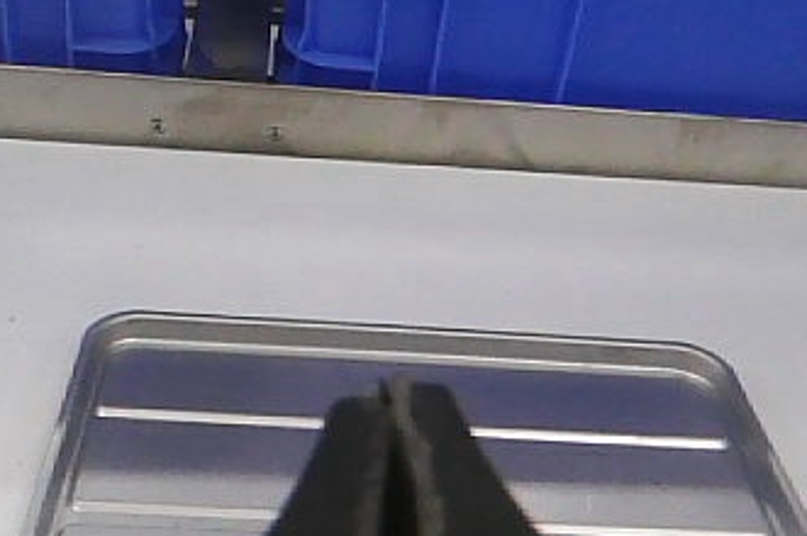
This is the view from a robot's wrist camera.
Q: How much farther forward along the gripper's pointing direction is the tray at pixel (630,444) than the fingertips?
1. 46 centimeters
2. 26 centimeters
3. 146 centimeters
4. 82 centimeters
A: 2.
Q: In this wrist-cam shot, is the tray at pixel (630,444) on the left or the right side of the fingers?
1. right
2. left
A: 1.
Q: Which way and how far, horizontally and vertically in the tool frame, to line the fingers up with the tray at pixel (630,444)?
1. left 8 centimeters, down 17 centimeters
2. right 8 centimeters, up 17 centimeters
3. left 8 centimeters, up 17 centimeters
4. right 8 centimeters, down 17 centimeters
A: 4.
